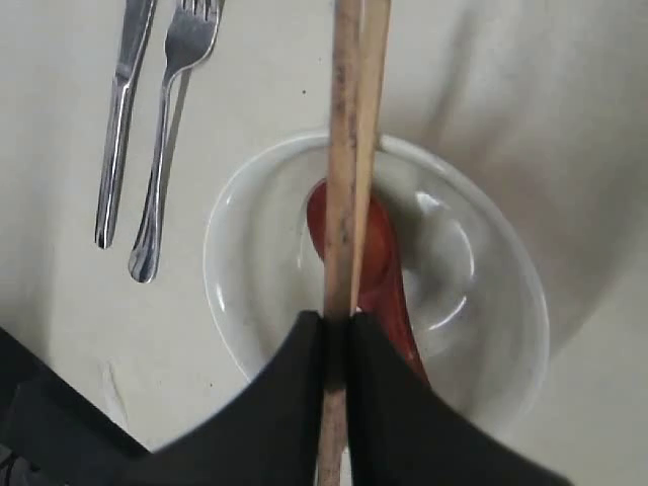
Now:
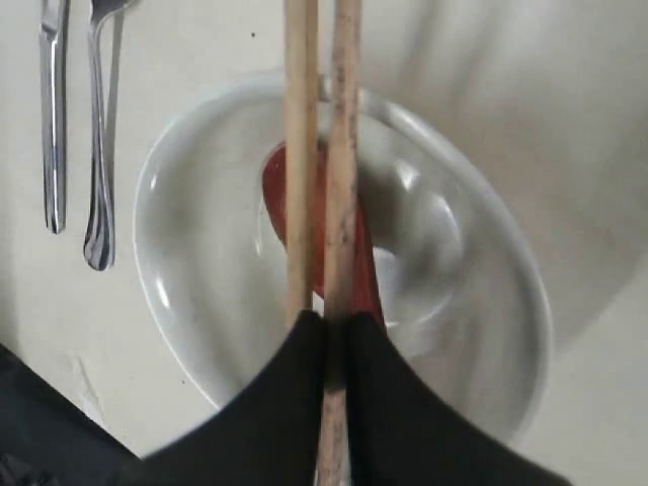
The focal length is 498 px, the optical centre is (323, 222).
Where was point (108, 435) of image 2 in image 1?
[127, 441]
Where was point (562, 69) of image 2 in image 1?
[552, 129]
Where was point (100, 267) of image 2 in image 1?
[141, 280]
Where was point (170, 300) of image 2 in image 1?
[226, 304]
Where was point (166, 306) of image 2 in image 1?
[222, 309]
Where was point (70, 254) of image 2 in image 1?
[115, 267]
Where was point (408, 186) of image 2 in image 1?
[427, 215]
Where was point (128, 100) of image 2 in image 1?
[187, 136]
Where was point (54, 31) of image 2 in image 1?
[126, 78]
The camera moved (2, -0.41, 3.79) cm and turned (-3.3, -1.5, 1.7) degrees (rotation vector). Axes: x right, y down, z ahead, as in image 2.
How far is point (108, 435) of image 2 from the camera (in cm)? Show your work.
Match in image 1: (127, 441)
Lens distortion: small
Corrected for the turn = (127, 441) rotated by (3.3, 1.5, -1.7) degrees = (152, 411)
Parallax in x = 152 - 108 = 44 px
Pixels from centre = 152 - 323 = -171 px
Depth = (focal length × move right - pixels from centre × move ahead) / parallax = (498 × 2 - (-171) × 3.79) / 44 = (996 - (-648.09)) / 44 = 1644.09 / 44 = 37.4 cm
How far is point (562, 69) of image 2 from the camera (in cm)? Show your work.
Match in image 1: (552, 129)
Lens distortion: small
Corrected for the turn = (552, 129) rotated by (3.3, 1.5, -1.7) degrees = (568, 90)
Parallax in y = 90 - 69 = 21 px
Pixels from centre = 90 - 222 = -132 px
Depth = (focal length × move down - pixels from centre × move ahead) / parallax = (498 × (-0.41) - (-132) × 3.79) / 21 = (-204.18 - (-500.28)) / 21 = 296.1 / 21 = 14.1 cm
